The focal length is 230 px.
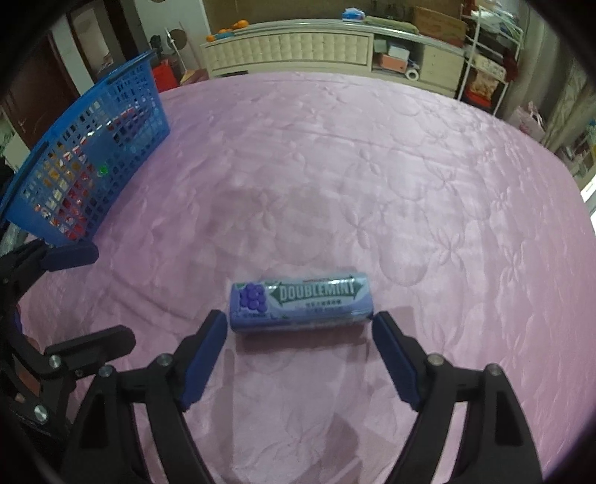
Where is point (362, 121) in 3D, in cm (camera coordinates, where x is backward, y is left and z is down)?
(-21.8, -7.0, -14.9)

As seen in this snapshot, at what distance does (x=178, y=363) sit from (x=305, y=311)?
0.07 m

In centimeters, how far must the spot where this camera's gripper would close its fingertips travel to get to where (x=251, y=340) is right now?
3.5

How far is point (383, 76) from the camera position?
103.6 cm

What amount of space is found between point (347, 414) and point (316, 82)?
0.39m

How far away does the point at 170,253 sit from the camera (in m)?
0.16

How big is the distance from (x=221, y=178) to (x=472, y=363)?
0.25 meters

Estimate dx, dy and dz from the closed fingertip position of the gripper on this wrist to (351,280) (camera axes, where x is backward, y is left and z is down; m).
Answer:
(0.006, -0.028, -0.022)

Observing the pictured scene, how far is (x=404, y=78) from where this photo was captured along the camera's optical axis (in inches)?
39.26

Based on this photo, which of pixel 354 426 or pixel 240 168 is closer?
pixel 354 426

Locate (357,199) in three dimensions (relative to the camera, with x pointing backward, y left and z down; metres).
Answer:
(-0.170, -0.045, -0.042)

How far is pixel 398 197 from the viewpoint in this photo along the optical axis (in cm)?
16.9

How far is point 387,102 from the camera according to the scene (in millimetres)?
239

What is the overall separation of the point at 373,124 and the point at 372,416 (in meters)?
0.27

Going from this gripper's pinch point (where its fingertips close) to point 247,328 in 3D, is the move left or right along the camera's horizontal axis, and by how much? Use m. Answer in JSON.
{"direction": "left", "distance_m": 0.029}

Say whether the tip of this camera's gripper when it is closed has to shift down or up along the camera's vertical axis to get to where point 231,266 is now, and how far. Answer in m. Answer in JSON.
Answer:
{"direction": "up", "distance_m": 0.027}

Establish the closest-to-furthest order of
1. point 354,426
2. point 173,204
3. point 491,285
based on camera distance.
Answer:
point 354,426, point 491,285, point 173,204

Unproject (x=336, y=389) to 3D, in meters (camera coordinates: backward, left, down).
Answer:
(-0.114, -0.021, 0.079)

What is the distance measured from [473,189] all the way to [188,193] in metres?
0.28

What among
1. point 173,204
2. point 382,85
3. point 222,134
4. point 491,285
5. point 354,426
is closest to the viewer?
point 354,426

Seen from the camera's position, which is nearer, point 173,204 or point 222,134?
point 173,204

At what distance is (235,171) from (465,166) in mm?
237

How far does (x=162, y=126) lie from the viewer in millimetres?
230

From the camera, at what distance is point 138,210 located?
0.19 metres

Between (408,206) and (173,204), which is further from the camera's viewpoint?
(173,204)

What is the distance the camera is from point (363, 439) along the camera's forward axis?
0.322ft

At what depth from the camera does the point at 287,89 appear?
26.8cm
